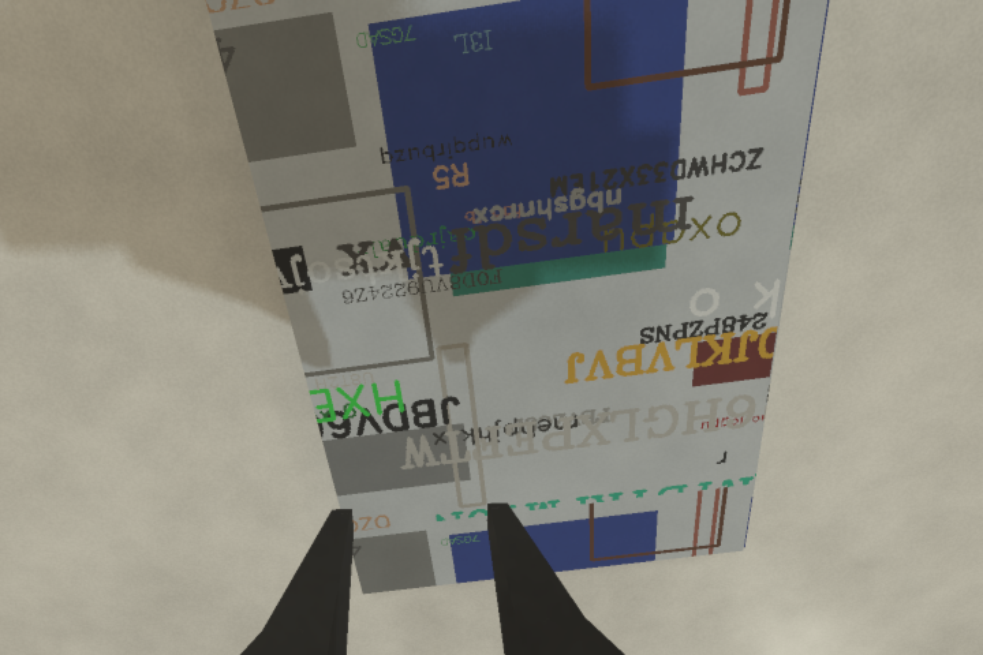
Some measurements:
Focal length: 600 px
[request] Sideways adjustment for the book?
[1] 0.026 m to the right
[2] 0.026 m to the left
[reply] 1
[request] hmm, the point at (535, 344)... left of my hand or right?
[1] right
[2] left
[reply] 1
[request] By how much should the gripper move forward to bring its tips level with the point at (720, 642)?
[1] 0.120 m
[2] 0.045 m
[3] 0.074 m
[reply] 2
